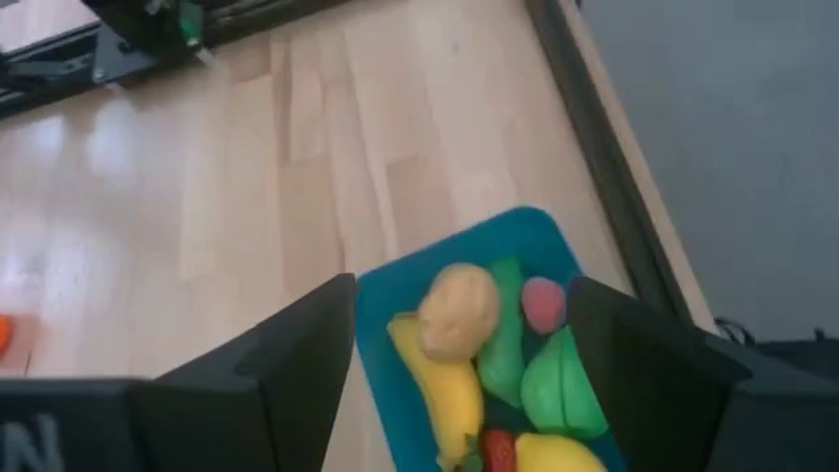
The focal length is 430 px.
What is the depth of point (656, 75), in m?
1.262
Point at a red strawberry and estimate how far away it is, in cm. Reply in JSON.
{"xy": [500, 441], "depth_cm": 23.3}
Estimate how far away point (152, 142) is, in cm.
41.0
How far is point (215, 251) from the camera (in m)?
0.351
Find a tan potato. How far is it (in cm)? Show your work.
Pixel: (459, 308)
Endpoints: (458, 264), (458, 361)
Apparent span = 361 - 264 = 97 px
Actual span ≈ 5.4 cm
Depth = focal length * actual span / apparent span = 430 * 5.4 / 97 = 23.9 cm
